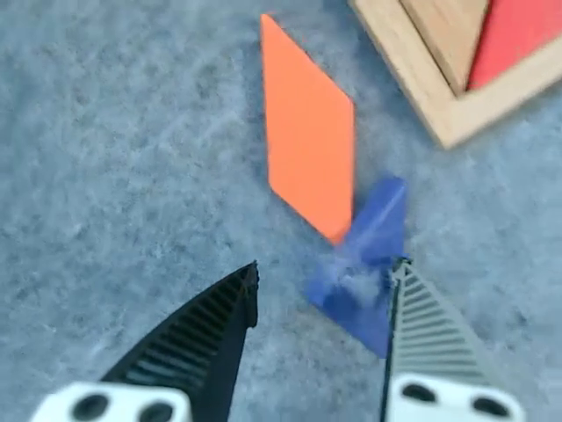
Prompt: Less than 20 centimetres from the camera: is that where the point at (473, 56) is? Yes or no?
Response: yes

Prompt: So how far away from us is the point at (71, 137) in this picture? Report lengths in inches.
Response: Roughly 5 inches from the viewpoint.

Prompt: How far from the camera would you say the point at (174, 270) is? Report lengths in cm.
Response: That's 14 centimetres.

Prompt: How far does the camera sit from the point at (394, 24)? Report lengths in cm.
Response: Around 10 centimetres.

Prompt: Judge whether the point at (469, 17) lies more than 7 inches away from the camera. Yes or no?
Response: no

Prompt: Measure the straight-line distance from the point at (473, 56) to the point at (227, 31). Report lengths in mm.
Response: I get 68 millimetres.

